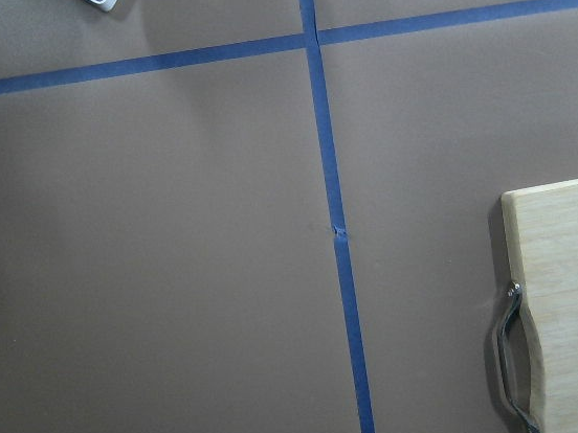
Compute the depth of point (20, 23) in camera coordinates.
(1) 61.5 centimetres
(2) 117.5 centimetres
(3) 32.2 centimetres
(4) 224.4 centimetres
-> 3
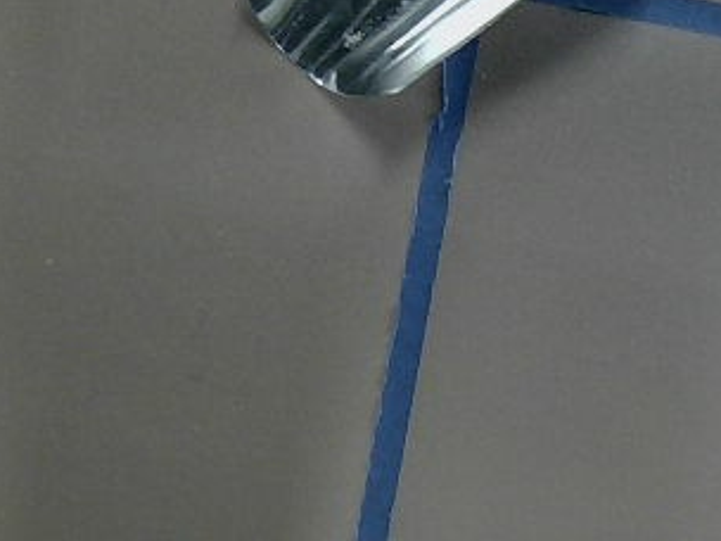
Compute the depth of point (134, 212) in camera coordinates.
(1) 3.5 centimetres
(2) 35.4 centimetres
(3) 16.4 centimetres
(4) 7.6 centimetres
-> 2
